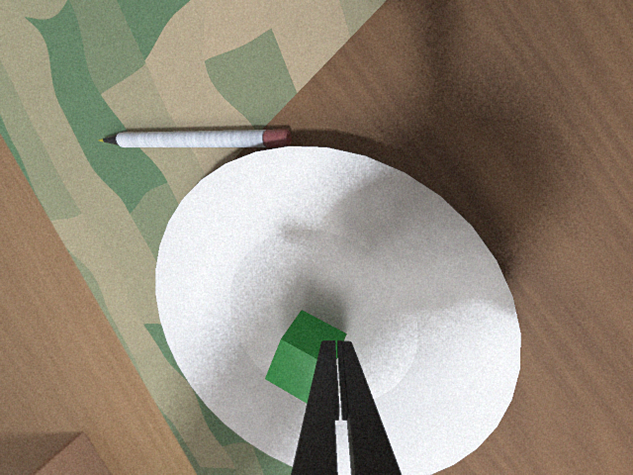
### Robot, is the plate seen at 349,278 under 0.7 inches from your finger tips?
no

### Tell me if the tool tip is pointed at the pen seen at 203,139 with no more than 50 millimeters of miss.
no

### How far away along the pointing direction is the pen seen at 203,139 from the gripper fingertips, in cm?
7.1 centimeters

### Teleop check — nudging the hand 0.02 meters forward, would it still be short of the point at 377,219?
yes

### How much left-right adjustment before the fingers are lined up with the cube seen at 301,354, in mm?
17 millimeters to the left

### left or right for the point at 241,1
left

